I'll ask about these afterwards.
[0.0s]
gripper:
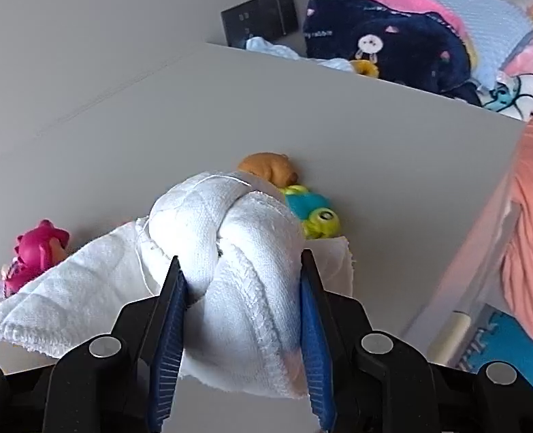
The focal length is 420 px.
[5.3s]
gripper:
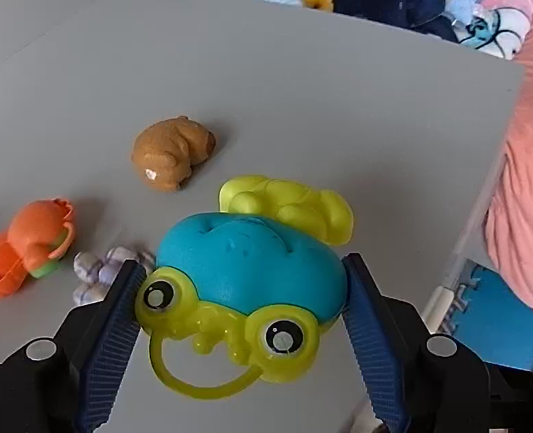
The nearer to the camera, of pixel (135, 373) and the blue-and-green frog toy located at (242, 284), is the blue-and-green frog toy located at (242, 284).
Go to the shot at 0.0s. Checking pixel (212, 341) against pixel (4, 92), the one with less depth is pixel (212, 341).
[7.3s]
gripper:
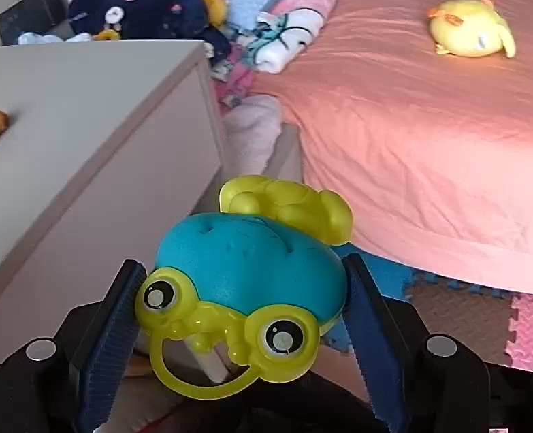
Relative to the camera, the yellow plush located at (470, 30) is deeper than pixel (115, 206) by 43.4 cm.
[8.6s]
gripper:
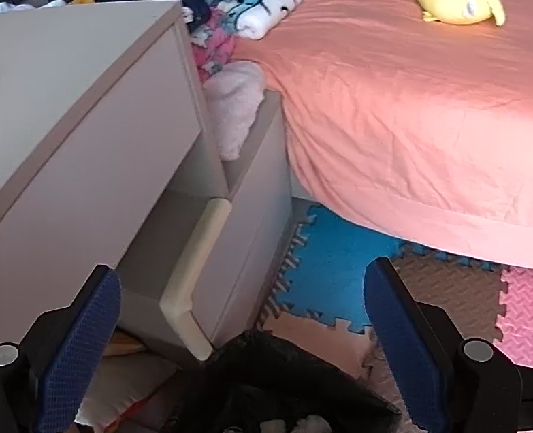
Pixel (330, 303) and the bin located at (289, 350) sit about 30.6 cm from each other.
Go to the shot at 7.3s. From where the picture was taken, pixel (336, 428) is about 74.7 cm away.
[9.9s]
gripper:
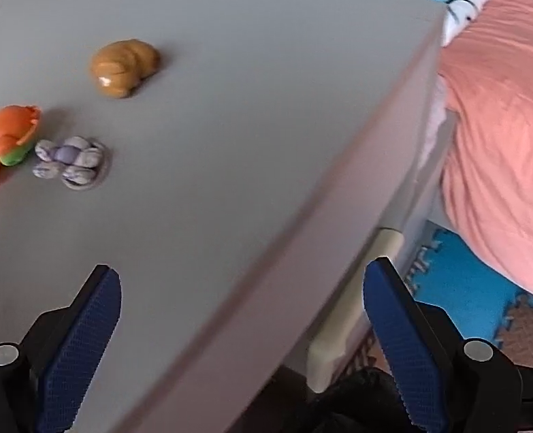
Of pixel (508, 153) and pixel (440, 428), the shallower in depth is pixel (440, 428).
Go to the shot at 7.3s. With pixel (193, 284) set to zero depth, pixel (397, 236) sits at 81.6 cm.
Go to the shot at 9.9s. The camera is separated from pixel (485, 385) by 7.0 cm.
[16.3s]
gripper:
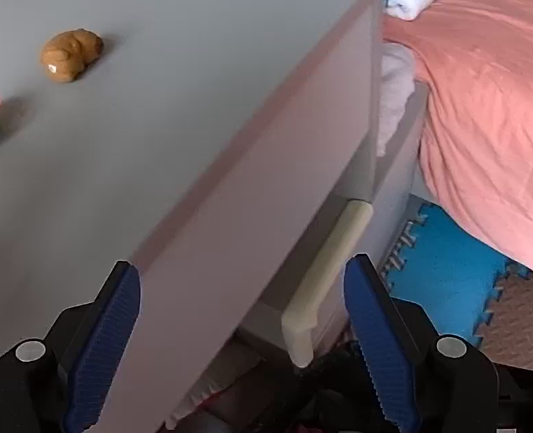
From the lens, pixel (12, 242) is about 19.1 cm away.
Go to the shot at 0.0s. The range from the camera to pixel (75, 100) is 51.6 cm.
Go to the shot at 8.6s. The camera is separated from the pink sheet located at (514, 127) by 65.5 cm.
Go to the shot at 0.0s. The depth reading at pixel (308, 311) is 10.0 cm.
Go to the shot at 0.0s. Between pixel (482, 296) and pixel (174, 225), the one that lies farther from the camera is pixel (482, 296).
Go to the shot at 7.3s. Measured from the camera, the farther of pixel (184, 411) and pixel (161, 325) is pixel (184, 411).
